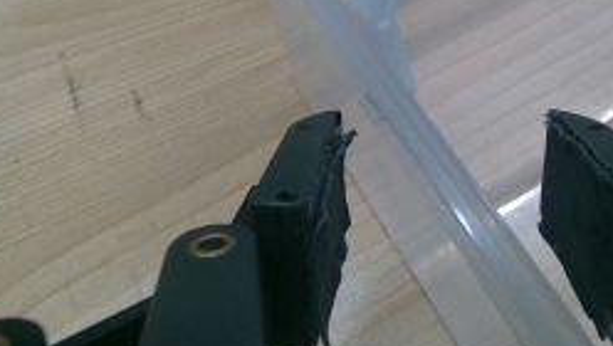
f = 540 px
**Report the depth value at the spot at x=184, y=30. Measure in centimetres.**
22.4

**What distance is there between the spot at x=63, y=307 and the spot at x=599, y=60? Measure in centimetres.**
20.6

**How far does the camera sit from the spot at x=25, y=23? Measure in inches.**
9.3

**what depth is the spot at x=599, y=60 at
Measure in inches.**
7.5

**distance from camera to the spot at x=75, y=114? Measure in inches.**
8.4

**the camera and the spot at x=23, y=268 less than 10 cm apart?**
Nope

